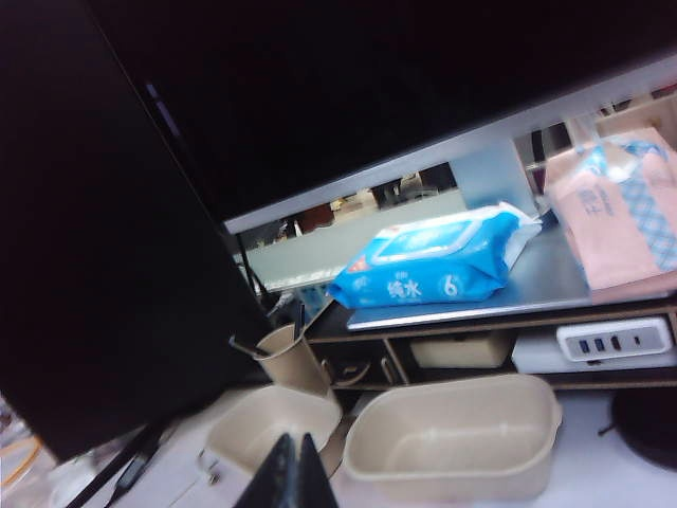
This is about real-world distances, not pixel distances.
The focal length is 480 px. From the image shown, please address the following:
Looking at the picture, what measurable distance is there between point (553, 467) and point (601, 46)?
1.078ft

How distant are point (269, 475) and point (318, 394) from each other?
0.564 metres

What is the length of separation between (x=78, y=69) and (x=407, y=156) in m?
0.395

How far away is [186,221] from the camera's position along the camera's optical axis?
614 mm

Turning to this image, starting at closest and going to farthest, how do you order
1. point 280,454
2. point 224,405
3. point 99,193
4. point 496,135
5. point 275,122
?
point 280,454 → point 496,135 → point 275,122 → point 99,193 → point 224,405

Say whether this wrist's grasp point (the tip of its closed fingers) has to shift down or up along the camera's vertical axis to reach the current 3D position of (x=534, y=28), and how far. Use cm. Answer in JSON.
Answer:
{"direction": "up", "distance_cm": 20.4}

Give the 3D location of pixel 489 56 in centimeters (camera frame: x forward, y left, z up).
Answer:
(38.4, -11.5, 15.5)

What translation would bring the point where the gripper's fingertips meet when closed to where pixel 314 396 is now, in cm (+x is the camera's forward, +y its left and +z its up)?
(45.0, 2.5, -12.6)

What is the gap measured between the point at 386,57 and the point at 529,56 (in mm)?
118

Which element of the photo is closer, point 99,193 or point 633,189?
point 633,189

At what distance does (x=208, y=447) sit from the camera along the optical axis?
1.794 feet

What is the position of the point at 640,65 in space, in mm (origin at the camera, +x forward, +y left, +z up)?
(341, -209, 133)

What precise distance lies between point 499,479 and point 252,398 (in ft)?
1.143

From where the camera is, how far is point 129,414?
69.1 cm

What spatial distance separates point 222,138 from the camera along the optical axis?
55.4 centimetres

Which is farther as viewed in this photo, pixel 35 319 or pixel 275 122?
pixel 35 319

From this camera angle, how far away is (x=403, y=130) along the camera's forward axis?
447 millimetres

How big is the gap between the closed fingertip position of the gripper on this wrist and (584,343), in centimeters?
35.8

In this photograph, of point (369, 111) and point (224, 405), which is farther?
point (224, 405)

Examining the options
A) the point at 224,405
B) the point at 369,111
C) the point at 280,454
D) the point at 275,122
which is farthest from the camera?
the point at 224,405

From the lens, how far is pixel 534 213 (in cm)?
52.5

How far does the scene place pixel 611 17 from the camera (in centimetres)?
33.5

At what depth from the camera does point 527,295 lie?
414 millimetres

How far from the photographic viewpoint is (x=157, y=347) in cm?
66.1

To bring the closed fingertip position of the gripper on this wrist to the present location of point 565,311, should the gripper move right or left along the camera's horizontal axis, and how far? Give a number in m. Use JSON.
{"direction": "right", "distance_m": 0.186}

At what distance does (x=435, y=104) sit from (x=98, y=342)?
1.746ft

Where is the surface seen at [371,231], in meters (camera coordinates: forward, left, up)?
(0.728, -0.041, 0.032)
